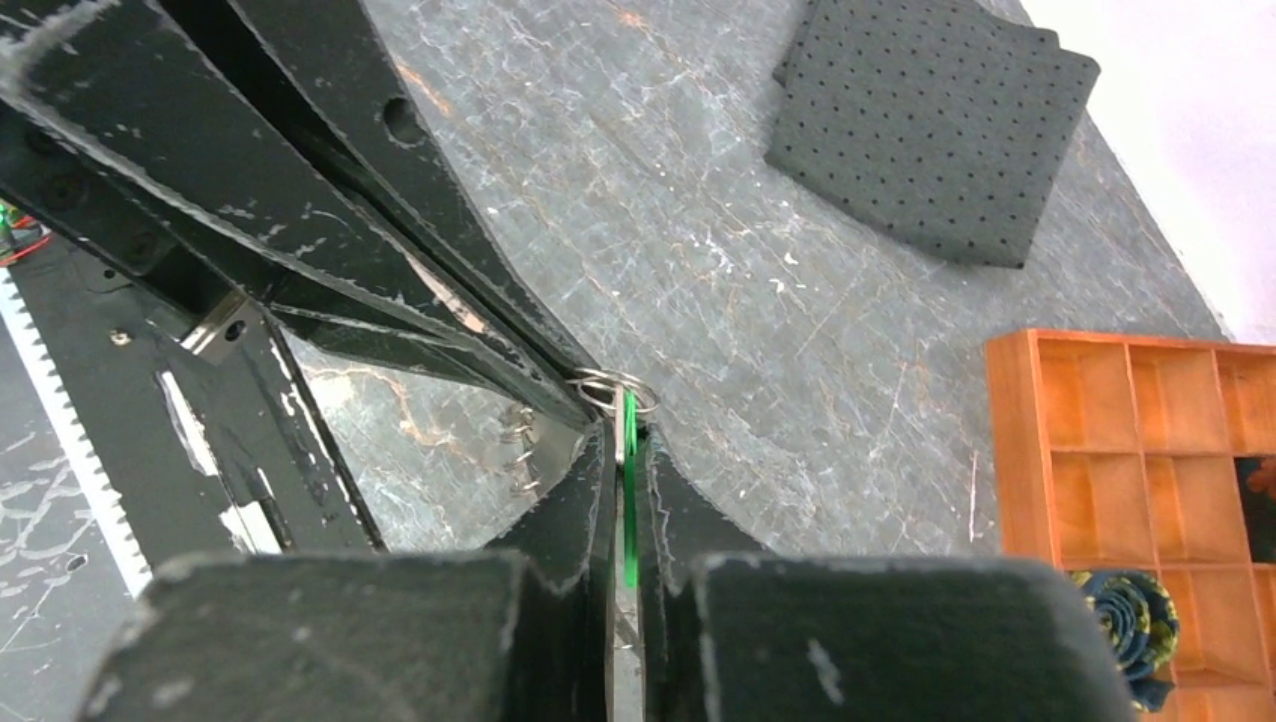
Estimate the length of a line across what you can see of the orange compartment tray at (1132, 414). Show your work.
True size ~ 18.4 cm
Opposite edges: (1001, 525), (1245, 525)
Size in pixels = 1245 - 1001 = 244 px
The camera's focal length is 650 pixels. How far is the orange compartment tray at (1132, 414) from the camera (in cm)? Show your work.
Distance = focal length * true size / size in pixels = 650 * 18.4 / 244 = 49.0 cm
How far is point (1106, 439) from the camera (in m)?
0.508
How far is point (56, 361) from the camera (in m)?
0.386
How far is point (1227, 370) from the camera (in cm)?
55.2
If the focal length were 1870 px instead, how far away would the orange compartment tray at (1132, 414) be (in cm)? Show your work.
Distance = focal length * true size / size in pixels = 1870 * 18.4 / 244 = 141.0 cm
